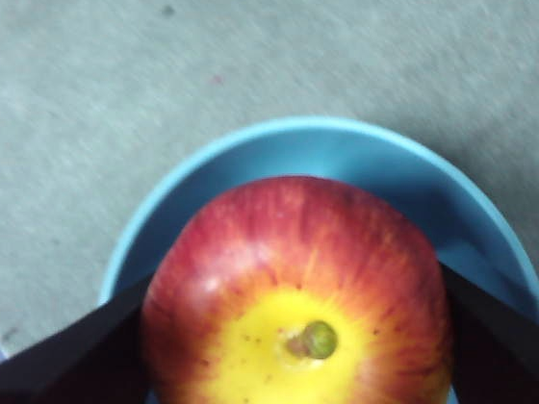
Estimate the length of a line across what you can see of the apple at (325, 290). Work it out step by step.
Physical span: about 6.5 cm
Opposite edges: (148, 290), (444, 290)
Span in pixels = 444 - 148 = 296 px
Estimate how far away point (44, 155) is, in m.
0.199
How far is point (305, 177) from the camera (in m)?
0.099
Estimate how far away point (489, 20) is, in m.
0.179
